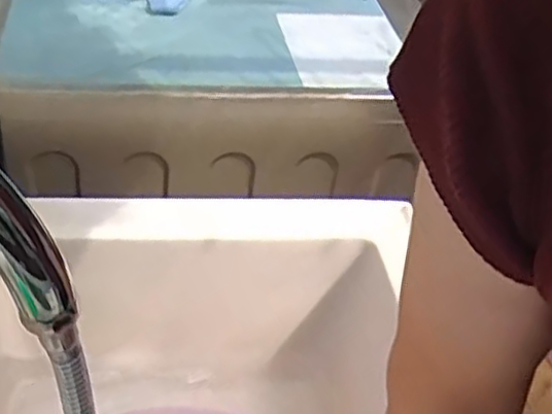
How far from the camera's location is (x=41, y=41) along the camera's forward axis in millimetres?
835

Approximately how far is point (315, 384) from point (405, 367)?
41.8 centimetres

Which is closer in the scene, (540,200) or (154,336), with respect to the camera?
(540,200)

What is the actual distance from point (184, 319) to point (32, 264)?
503 millimetres

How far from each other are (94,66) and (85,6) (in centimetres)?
7.9

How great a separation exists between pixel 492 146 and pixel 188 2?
773mm

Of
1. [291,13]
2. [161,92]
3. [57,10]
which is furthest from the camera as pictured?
[291,13]

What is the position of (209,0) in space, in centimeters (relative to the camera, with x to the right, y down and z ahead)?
(-9.0, -28.0, 99.4)

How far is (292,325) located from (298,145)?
204 millimetres

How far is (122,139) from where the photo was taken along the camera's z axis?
2.626 ft

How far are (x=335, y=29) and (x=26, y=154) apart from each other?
0.42 metres

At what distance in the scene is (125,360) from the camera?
81.5 centimetres

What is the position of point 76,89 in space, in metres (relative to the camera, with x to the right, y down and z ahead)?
(-0.209, -0.124, 0.760)

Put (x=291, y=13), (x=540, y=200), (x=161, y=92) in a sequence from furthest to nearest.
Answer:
(x=291, y=13) → (x=161, y=92) → (x=540, y=200)

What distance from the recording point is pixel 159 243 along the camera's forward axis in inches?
28.69

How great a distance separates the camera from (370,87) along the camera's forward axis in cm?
82.7

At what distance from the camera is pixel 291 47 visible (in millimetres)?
876

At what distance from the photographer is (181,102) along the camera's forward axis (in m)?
0.79

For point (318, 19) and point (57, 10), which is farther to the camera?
point (318, 19)

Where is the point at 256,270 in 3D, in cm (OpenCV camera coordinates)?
(-2.0, 6.5, 76.3)

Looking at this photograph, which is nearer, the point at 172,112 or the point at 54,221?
the point at 54,221

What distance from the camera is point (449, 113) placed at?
0.27 m

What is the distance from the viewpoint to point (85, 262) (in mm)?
727
